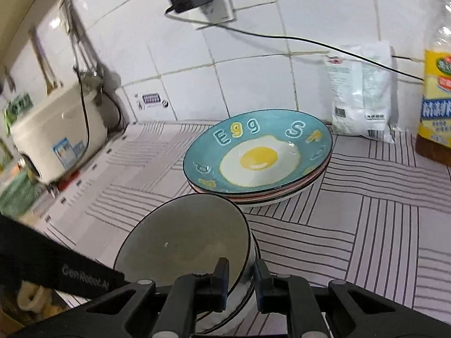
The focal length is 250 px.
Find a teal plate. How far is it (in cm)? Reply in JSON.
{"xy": [256, 151], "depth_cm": 35.7}
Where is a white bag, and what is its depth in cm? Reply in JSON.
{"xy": [360, 85], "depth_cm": 29.5}
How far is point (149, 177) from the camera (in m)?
0.43
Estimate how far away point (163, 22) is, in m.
0.39
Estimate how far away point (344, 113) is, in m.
0.33
